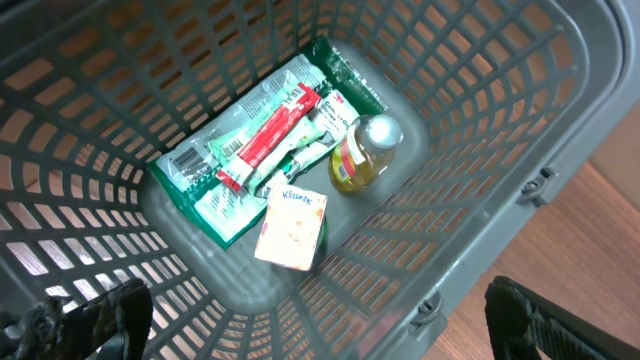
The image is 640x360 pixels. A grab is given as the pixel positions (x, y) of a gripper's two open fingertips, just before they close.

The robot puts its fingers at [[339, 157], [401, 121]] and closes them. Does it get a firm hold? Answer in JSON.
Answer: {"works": true}

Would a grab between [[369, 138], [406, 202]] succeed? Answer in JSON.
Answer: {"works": false, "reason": "finger_hits_object"}

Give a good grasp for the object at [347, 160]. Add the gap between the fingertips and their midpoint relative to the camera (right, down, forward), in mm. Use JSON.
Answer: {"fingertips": [[349, 103], [394, 176]], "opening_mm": 79, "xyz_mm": [47, -37, 299]}

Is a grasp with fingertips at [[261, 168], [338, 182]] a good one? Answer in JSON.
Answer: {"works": false, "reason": "slips"}

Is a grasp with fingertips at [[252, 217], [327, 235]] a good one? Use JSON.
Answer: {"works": false, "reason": "blocked"}

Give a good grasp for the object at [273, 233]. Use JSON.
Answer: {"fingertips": [[268, 266], [303, 185]]}

